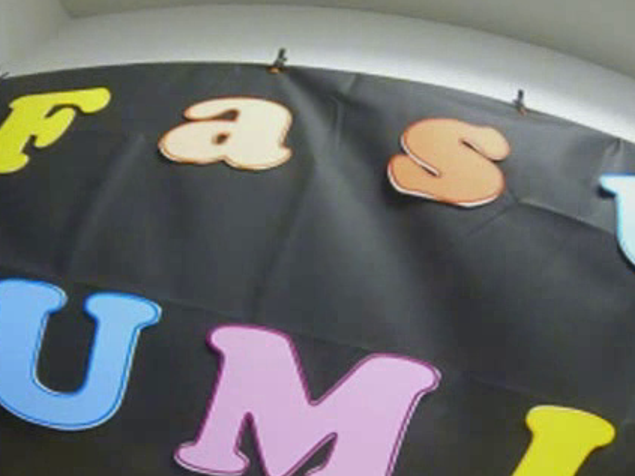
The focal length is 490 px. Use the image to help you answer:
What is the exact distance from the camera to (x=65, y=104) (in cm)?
91.4

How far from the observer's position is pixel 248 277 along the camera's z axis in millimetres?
828

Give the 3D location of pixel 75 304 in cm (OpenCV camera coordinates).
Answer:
(-44.8, 11.9, 80.5)

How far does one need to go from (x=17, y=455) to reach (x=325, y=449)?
2.005ft

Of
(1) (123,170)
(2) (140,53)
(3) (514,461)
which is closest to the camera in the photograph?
(3) (514,461)

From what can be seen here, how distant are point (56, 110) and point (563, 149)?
1.03 m

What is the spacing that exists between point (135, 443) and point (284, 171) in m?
0.64

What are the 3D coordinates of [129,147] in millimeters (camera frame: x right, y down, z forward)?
(-364, -225, 910)

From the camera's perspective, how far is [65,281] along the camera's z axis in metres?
0.81

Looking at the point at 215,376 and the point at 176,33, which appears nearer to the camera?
the point at 215,376

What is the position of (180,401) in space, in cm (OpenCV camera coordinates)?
(-24.4, 32.3, 77.7)

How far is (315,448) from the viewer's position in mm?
724

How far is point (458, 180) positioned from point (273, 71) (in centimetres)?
47.1

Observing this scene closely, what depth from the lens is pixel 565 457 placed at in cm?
67.8

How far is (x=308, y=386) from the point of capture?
2.481ft

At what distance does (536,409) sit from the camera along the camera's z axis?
70.9 cm

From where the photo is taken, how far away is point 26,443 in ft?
2.36

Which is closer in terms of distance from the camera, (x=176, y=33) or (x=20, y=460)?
(x=20, y=460)

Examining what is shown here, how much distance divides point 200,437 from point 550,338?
0.65m

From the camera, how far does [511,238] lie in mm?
802

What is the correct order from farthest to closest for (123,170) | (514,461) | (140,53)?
(140,53) > (123,170) > (514,461)

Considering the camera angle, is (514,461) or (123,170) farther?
(123,170)

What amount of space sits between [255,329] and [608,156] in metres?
0.82
